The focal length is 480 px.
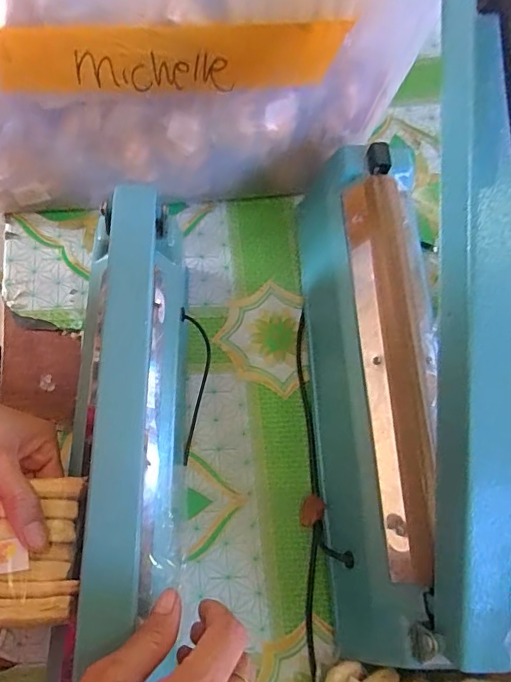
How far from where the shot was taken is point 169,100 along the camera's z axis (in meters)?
0.387

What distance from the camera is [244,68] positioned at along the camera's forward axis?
37.1cm

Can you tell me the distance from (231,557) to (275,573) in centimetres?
3.6

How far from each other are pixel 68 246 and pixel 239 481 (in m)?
0.268

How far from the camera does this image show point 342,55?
39.9 cm

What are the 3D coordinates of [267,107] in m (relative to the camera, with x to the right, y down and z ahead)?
(0.001, -0.172, 0.419)

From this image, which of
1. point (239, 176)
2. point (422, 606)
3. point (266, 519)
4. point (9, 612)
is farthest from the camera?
point (239, 176)

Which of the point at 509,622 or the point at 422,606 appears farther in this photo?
the point at 422,606

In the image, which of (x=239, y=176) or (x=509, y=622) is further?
(x=239, y=176)

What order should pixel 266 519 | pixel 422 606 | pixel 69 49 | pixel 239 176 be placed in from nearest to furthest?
pixel 422 606 < pixel 69 49 < pixel 266 519 < pixel 239 176

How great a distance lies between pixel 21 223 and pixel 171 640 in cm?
39.7

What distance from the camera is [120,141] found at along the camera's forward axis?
0.406 metres

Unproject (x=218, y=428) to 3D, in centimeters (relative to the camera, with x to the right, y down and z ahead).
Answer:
(-3.5, 7.8, 40.0)

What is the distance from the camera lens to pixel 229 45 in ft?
1.163

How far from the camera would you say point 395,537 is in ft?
1.026

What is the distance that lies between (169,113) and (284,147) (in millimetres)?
111

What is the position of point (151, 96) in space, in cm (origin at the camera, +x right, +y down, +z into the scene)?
(-8.2, -17.0, 37.9)

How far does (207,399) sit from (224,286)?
0.114 metres

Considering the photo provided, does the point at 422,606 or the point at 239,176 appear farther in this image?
the point at 239,176

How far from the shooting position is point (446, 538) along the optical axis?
0.294 metres

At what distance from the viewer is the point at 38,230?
1.486ft

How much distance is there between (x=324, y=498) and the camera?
381 mm

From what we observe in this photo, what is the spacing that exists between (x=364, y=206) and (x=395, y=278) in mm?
68
